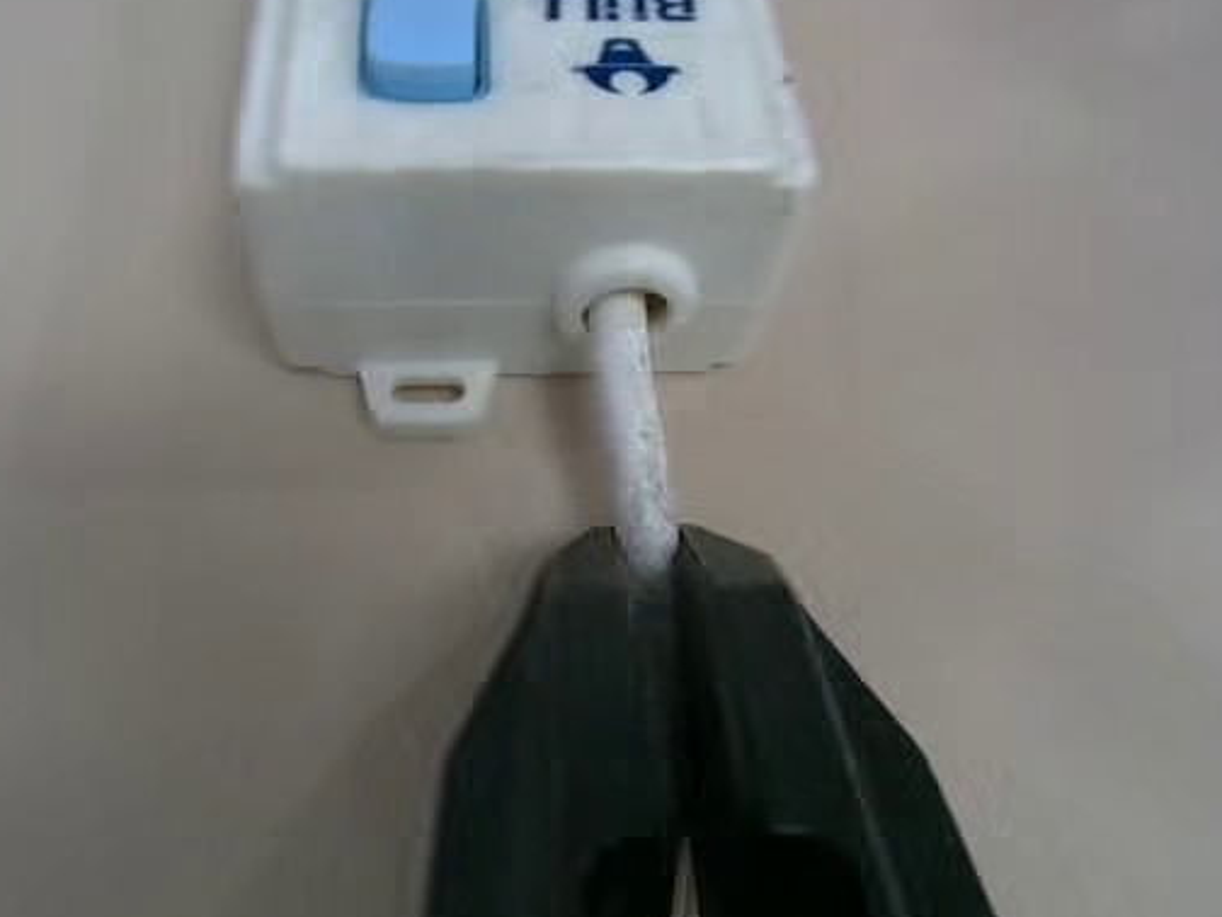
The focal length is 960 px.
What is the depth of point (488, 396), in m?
0.113
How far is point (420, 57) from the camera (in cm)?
9.4
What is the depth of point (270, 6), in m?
0.103
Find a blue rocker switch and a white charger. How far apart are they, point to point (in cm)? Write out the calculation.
Blue rocker switch: pixel (423, 25), depth ≈ 9.6 cm
White charger: pixel (520, 112), depth ≈ 9.6 cm
Gap across the image ≈ 1.3 cm
Depth gap = 9.6 − 9.6 = 0.0 cm
Distance = √(gap across the image² + depth gap²) = √(1.3² + 0.0²) = 1.3 cm
